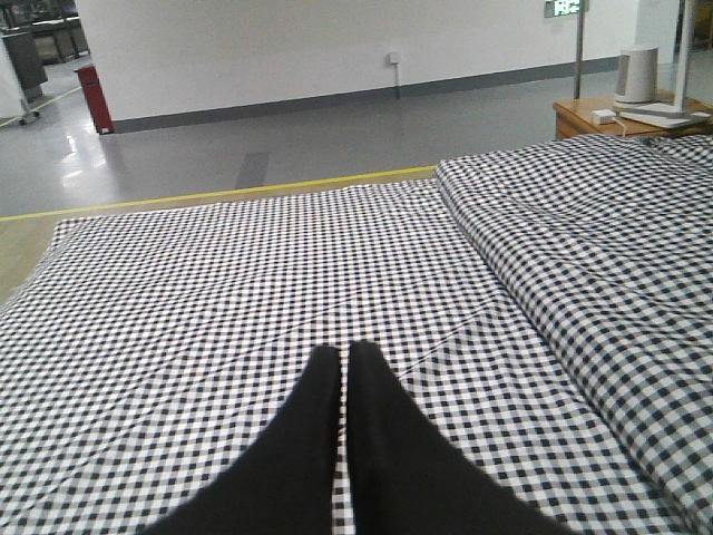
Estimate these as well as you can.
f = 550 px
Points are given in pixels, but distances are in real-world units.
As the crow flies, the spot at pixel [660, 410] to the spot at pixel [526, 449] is 0.149m.
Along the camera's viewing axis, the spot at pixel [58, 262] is 1.291m out.
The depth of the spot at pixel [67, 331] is 1.017m.
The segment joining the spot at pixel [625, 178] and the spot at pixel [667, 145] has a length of 0.369m.
